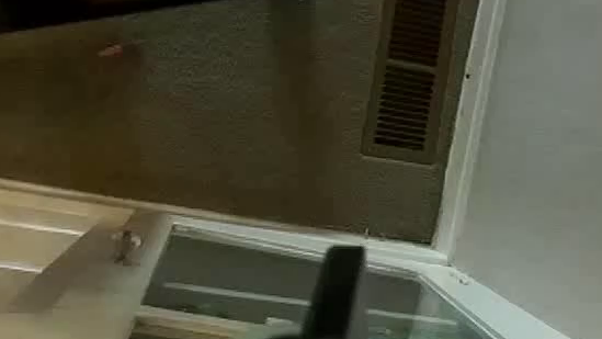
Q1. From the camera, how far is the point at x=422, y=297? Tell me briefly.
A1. The estimated depth of the point at x=422, y=297 from the camera is 3.6 feet.

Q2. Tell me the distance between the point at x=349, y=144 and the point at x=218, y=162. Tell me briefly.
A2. Measured in 3D, the distance from the point at x=349, y=144 to the point at x=218, y=162 is 0.7 feet.

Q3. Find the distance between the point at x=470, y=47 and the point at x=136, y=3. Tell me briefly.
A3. The 3D distance between the point at x=470, y=47 and the point at x=136, y=3 comes to 1.8 feet.

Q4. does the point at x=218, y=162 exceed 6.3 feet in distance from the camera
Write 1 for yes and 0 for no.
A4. 0

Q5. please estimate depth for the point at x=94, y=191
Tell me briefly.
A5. The depth of the point at x=94, y=191 is 4.3 feet.

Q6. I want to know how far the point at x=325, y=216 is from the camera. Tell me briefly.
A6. In this image, the depth of the point at x=325, y=216 is roughly 4.4 feet.

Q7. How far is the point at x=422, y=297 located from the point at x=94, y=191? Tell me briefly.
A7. The point at x=94, y=191 lies at a distance from the point at x=422, y=297 of about 1.8 feet.

